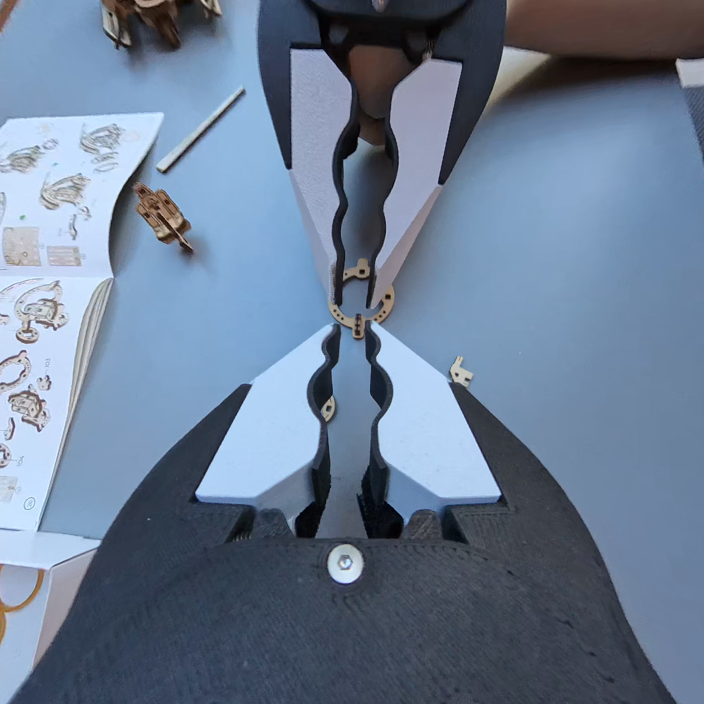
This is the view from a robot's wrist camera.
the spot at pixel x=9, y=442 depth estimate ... 18.0cm
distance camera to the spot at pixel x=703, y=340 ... 16.1cm
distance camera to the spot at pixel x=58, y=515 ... 16.8cm
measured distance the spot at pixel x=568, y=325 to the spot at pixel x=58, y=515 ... 30.3cm
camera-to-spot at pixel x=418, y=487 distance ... 6.5cm
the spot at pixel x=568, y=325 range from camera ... 17.0cm
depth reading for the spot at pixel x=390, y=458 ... 7.2cm
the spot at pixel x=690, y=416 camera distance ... 15.1cm
